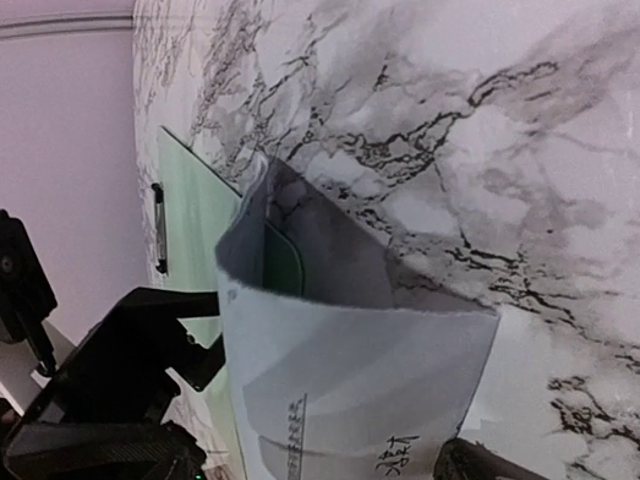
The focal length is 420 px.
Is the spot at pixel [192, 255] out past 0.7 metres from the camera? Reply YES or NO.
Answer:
NO
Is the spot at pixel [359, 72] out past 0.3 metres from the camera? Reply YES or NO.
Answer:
NO
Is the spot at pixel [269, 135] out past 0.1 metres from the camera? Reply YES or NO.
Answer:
YES
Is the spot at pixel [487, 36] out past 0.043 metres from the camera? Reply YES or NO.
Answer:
YES
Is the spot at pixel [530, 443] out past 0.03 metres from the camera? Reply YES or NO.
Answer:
YES
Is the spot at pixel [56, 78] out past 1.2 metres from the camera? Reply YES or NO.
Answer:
NO
